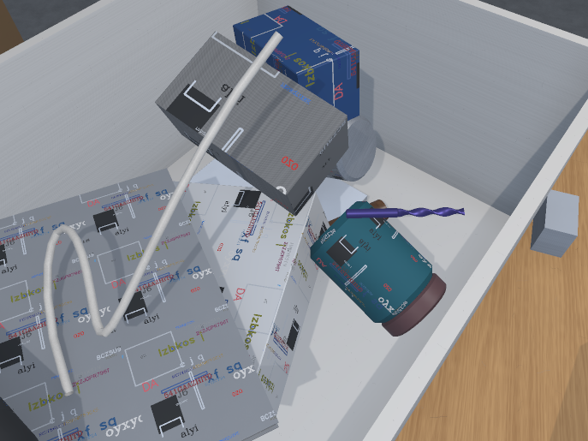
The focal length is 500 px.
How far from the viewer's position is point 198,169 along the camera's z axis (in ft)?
2.029

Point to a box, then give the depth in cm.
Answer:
(261, 125), 36.8 cm

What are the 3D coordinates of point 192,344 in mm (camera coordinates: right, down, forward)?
(-71, 86, 347)

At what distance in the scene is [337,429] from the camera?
1.418ft

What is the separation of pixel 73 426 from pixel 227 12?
45.0 cm

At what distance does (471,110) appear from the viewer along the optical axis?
19.84 inches

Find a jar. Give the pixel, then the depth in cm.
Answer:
(378, 271), 37.5 cm

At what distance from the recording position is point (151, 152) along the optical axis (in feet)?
1.918

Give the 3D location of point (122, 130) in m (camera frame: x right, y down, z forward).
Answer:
(-0.181, -0.095, 0.532)

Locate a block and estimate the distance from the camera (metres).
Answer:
(555, 223), 0.509 metres

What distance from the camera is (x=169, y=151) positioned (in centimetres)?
60.8

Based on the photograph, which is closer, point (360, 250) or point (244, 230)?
point (360, 250)

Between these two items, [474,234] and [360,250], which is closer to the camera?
[360,250]

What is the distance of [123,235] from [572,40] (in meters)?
0.394

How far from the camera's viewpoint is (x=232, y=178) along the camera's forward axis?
58.0cm

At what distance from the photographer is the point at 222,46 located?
389 millimetres

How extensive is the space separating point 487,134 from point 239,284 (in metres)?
0.305

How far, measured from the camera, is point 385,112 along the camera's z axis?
0.583m

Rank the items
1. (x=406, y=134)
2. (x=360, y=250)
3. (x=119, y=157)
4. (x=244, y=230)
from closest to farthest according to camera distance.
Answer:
(x=360, y=250)
(x=244, y=230)
(x=119, y=157)
(x=406, y=134)

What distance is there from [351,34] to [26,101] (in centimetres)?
32.6
